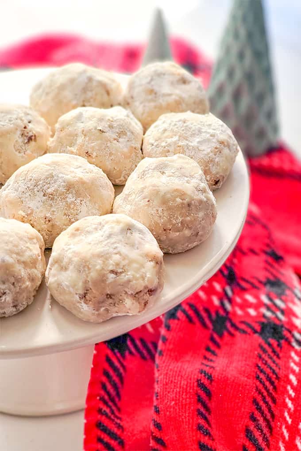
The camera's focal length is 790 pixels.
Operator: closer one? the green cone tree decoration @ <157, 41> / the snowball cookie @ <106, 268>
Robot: snowball cookie
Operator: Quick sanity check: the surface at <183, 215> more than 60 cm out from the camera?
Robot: no
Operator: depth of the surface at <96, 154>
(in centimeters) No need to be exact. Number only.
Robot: 32
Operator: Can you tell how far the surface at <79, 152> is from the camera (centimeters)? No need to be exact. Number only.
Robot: 32
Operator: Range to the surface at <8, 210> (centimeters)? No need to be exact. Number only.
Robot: 30
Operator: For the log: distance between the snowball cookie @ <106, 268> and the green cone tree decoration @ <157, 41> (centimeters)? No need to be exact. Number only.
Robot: 24
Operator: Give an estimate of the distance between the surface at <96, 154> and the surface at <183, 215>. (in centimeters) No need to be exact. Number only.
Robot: 5
